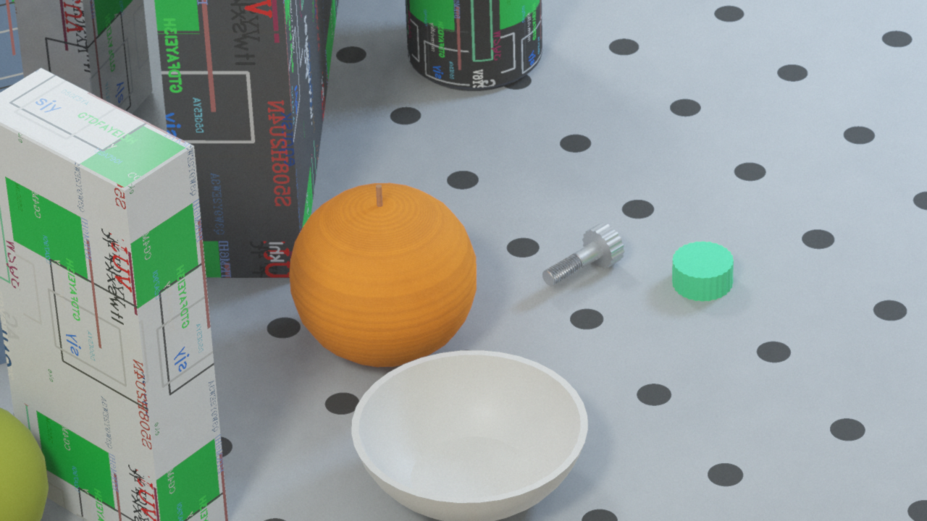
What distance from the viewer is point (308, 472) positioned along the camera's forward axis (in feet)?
4.76

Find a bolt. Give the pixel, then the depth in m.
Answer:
[594,250], 1.546 m

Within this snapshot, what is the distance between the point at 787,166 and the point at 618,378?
0.17 meters

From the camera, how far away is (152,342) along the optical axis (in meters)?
1.34

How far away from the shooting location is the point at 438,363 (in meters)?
1.46

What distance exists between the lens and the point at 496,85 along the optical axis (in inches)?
65.57

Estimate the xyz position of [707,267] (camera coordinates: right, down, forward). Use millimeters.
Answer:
(108, 3, 1534)

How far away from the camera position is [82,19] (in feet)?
5.23

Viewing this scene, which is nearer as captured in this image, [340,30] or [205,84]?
[205,84]

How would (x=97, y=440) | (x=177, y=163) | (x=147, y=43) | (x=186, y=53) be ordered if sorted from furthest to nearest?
1. (x=147, y=43)
2. (x=186, y=53)
3. (x=97, y=440)
4. (x=177, y=163)

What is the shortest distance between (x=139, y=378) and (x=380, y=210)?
168 mm

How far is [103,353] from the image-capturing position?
1.35 meters

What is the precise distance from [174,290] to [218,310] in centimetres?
20.4

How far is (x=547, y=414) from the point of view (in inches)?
57.05

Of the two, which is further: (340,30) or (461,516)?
(340,30)

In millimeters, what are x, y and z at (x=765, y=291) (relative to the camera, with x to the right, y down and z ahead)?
(134, 14, 1540)

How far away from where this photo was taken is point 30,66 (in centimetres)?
162.4

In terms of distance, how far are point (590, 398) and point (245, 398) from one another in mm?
148
